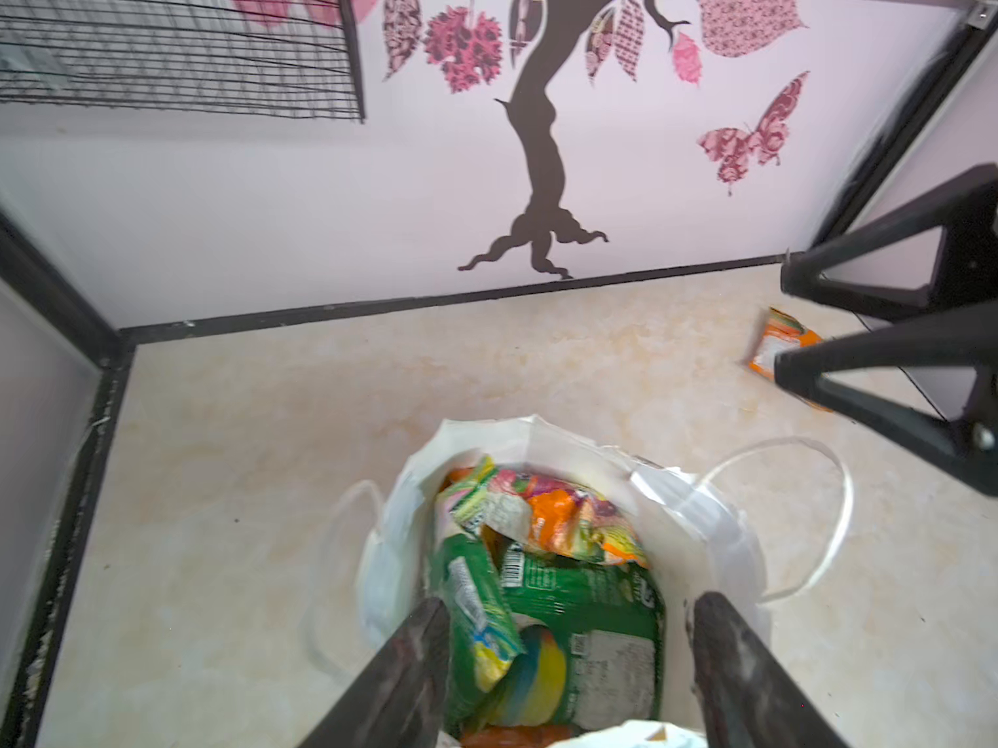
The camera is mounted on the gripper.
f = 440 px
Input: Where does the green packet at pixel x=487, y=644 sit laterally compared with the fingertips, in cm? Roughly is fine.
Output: Maybe 5 centimeters to the left.
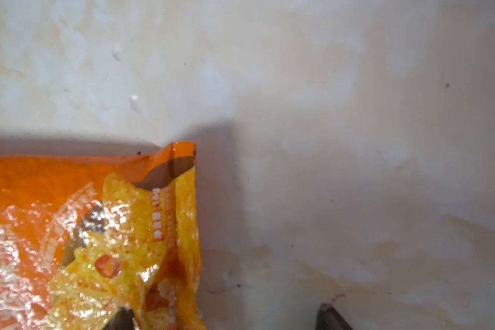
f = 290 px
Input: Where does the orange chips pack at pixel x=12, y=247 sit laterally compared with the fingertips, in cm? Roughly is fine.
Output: Maybe 7 centimeters to the left.
